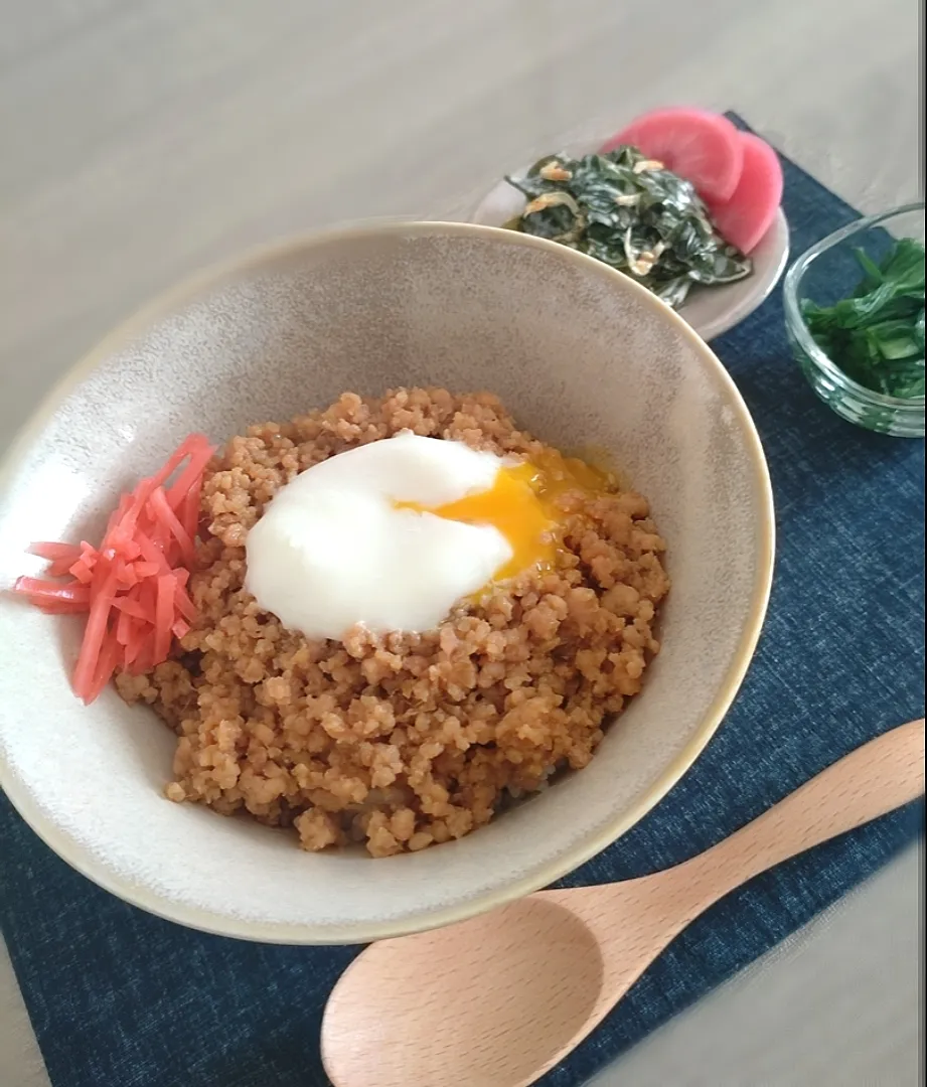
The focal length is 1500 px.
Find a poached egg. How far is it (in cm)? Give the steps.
Pixel: (405, 532)
Edges: (248, 575), (607, 477)
Size in the image = sqrt((607 - 248)^2 + (575 - 477)^2) = 372 px
True size: about 8.5 cm
Depth = focal length * true size / size in the image = 1500 * 8.5 / 372 = 34.3 cm
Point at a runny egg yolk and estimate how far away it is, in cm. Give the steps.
Pixel: (526, 507)
Edges: (400, 507), (609, 475)
Size in the image = sqrt((609 - 400)^2 + (507 - 475)^2) = 211 px
True size: about 4.9 cm
Depth = focal length * true size / size in the image = 1500 * 4.9 / 211 = 34.8 cm
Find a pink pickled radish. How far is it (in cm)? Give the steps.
Pixel: (689, 147)
Edges: (630, 123), (740, 168)
Size in the image = sqrt((740 - 630)^2 + (168 - 123)^2) = 119 px
True size: about 3.5 cm
Depth = focal length * true size / size in the image = 1500 * 3.5 / 119 = 44.1 cm
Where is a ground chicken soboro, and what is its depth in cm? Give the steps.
Pixel: (399, 689)
Edges: (125, 697), (664, 589)
Size in the image = sqrt((664 - 125)^2 + (697 - 589)^2) = 550 px
True size: about 12.0 cm
Depth = focal length * true size / size in the image = 1500 * 12.0 / 550 = 32.7 cm
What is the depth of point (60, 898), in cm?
35.0
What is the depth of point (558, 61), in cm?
52.7
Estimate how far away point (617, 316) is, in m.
0.348
